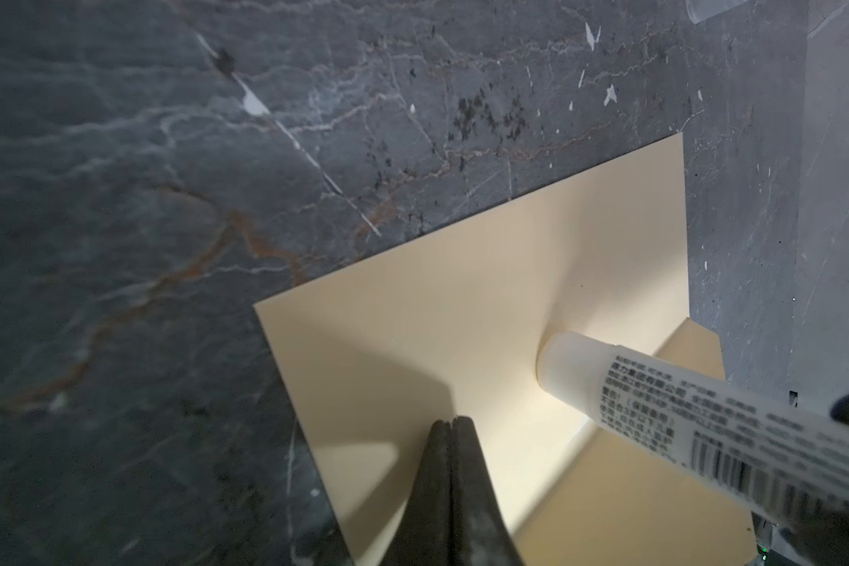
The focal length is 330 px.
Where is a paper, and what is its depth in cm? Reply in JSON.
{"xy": [407, 340], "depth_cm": 8.8}
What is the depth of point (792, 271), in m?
0.448
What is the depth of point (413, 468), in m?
0.092
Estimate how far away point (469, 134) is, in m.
0.098
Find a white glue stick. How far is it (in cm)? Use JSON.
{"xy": [789, 461], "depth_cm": 7.1}
